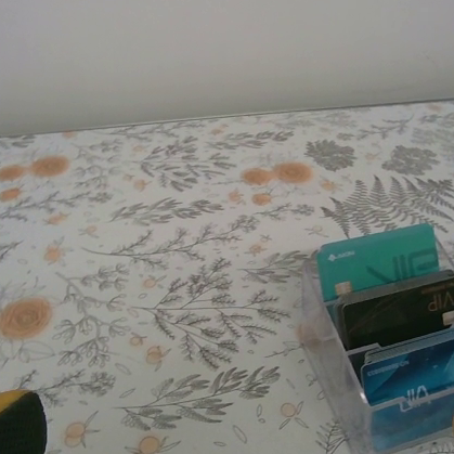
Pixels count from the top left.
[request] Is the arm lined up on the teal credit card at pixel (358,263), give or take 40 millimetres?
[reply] No
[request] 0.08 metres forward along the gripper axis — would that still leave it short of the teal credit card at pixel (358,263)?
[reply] Yes
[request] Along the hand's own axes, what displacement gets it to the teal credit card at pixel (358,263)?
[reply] Right by 75 millimetres; down by 58 millimetres; forward by 185 millimetres
